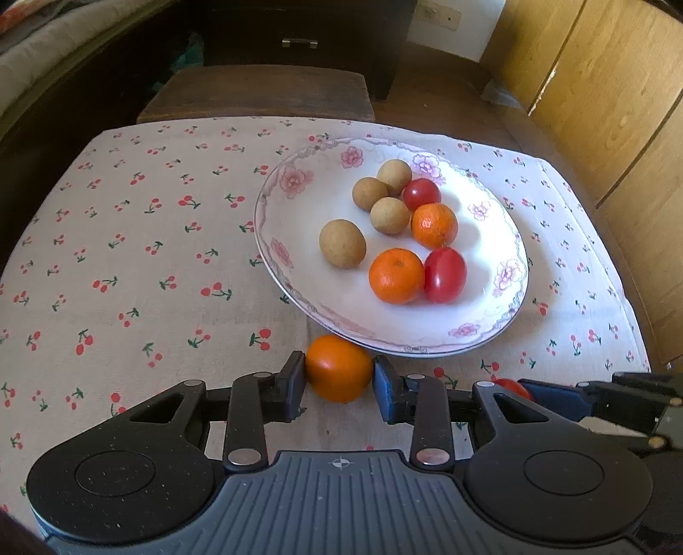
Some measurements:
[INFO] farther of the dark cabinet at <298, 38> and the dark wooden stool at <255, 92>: The dark cabinet
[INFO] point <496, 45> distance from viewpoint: 0.86 m
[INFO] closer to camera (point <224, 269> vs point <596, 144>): Point <224, 269>
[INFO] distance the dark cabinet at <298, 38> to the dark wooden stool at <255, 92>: 0.52 m
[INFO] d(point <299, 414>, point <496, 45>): 1.38 m
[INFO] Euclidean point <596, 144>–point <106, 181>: 0.96 m
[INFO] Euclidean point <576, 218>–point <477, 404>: 0.33 m
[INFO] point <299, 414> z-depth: 0.16 m
